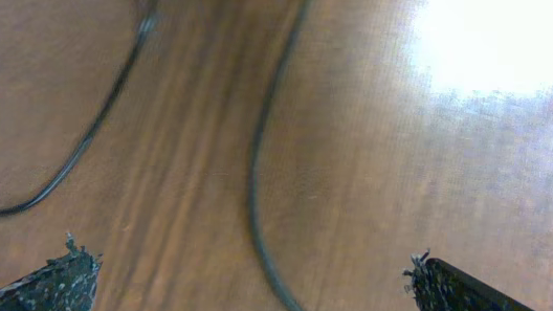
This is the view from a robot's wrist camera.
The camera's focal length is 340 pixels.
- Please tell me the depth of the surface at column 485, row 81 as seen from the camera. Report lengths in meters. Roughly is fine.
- 0.18 m
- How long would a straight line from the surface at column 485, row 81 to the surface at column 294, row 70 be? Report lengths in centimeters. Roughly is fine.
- 10 cm
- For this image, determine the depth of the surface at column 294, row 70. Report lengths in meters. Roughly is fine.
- 0.17 m
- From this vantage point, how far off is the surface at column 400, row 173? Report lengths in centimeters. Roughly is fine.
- 17 cm
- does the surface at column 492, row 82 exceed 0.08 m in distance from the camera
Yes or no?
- Yes
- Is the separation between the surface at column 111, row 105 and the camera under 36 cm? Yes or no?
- Yes
